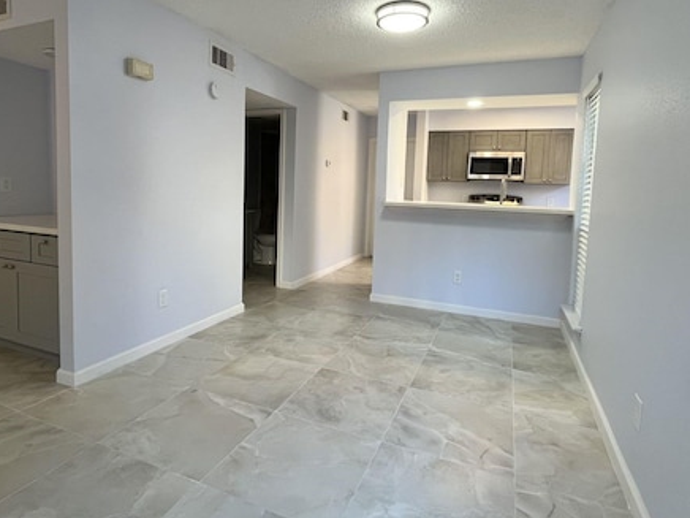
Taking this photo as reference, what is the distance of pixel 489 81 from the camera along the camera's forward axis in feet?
12.6

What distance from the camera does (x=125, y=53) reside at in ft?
8.10

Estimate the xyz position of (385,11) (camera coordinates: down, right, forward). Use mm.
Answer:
(-1677, 268, 2566)

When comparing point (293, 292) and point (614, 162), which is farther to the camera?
point (293, 292)

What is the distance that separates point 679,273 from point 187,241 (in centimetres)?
306

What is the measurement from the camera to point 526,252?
4024 mm

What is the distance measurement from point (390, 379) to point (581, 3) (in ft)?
9.00

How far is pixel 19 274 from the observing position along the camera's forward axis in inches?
108

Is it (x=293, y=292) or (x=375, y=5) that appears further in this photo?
(x=293, y=292)

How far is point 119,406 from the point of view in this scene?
2351 mm

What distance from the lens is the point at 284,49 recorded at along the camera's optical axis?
11.5ft

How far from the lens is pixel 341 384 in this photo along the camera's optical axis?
2.71m

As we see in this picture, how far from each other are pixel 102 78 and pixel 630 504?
342cm

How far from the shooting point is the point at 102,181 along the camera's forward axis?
2.47 meters

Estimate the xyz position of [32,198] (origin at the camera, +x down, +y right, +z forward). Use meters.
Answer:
(-0.55, -2.77, 3.48)

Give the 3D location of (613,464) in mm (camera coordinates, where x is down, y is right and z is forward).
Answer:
(931, 1235, 2021)

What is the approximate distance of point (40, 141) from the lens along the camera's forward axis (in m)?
3.48

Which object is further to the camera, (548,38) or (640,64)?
(548,38)

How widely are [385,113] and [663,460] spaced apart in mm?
3688

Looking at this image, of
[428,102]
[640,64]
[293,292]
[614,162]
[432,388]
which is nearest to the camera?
[640,64]

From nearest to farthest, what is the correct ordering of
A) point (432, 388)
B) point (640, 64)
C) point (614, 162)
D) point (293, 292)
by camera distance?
point (640, 64)
point (614, 162)
point (432, 388)
point (293, 292)

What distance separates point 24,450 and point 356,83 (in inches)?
172

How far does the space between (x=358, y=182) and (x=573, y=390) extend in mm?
4806
